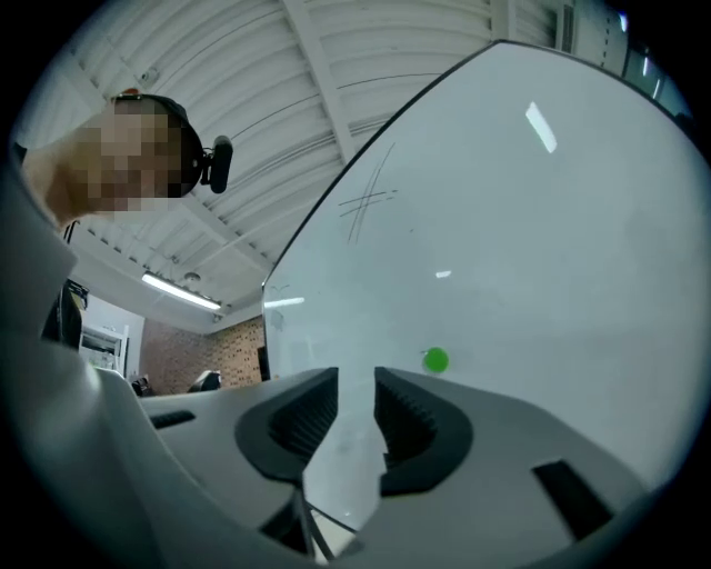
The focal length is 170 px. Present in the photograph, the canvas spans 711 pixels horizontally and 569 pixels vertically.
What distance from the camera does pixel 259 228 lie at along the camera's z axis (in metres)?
1.62

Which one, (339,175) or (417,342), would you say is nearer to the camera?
(417,342)

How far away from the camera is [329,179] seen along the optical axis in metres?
1.58

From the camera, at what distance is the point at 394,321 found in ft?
0.80

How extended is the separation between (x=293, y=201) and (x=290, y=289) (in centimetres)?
158.2

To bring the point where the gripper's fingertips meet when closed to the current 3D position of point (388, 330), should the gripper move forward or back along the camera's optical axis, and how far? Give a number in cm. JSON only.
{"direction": "forward", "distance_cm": 14.2}

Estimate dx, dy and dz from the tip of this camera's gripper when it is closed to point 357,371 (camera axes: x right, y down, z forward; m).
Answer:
(0.011, 0.105, 0.171)

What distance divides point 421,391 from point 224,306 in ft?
14.33

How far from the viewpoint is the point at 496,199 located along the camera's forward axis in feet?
0.53

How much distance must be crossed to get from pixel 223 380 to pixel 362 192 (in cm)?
421.5

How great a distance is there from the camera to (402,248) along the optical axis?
0.25m

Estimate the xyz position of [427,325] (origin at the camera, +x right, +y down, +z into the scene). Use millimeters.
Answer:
(96, 56, 209)

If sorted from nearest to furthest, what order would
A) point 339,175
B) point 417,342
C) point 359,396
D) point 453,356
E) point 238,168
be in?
point 453,356
point 417,342
point 359,396
point 339,175
point 238,168

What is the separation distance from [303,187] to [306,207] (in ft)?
0.90

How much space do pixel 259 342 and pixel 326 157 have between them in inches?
123.67

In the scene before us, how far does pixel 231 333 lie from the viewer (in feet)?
10.11

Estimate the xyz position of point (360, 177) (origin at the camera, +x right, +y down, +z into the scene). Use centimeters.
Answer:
(1.3, -24.6, 35.6)

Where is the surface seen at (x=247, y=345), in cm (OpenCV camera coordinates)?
(-211.6, 123.3, 287.0)

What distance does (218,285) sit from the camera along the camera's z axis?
8.389 ft

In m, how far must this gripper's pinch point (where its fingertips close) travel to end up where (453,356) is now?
0.15

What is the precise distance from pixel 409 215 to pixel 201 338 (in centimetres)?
521.0

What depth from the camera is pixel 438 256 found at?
0.21 meters

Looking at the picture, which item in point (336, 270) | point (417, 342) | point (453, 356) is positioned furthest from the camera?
point (336, 270)

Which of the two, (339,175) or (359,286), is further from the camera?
(339,175)

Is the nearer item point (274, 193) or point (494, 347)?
point (494, 347)

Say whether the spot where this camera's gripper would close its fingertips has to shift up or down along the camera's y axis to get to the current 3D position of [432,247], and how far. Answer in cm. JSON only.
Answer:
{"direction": "up", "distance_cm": 10.2}

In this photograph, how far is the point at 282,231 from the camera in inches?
81.00
